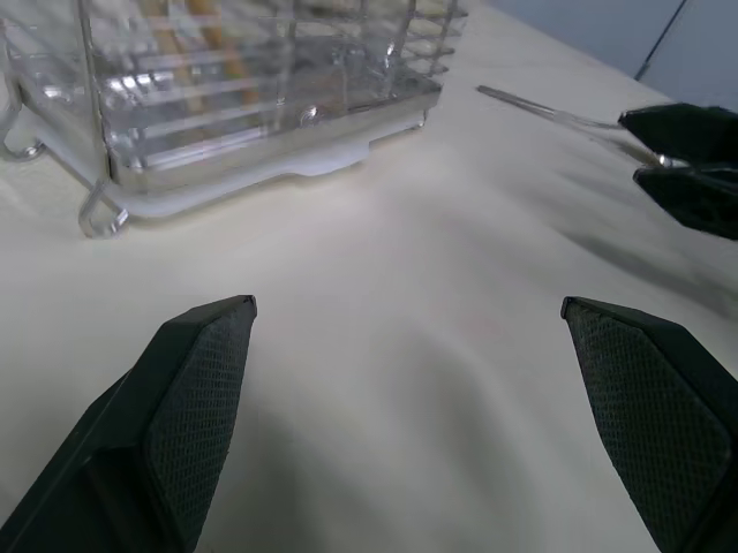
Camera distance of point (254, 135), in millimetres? I'd estimate 187 millimetres.
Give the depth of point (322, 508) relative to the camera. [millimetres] About 110 millimetres.
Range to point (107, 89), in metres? Depth: 0.138 metres.
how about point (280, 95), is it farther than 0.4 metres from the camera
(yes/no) no
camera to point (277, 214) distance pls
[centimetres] About 19.4 centimetres.
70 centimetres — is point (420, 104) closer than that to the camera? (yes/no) yes
